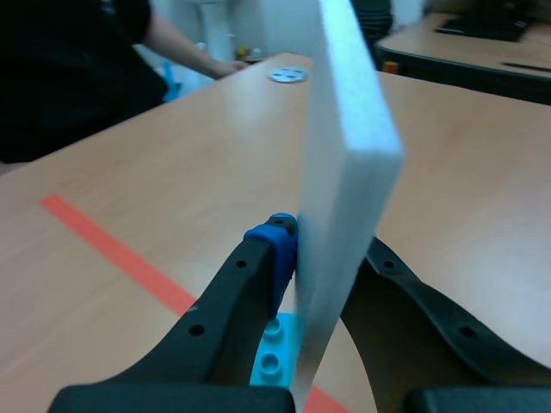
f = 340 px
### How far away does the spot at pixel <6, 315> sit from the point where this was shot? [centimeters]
The spot at pixel <6, 315> sits about 27.2cm away.

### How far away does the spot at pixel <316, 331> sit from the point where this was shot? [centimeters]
The spot at pixel <316, 331> sits about 8.4cm away.

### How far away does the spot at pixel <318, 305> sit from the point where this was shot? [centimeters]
The spot at pixel <318, 305> sits about 7.4cm away.

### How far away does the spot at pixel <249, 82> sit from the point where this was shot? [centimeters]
The spot at pixel <249, 82> sits about 61.0cm away.

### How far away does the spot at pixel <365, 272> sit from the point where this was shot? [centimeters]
The spot at pixel <365, 272> sits about 9.0cm away.

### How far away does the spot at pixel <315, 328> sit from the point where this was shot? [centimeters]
The spot at pixel <315, 328> sits about 8.3cm away.

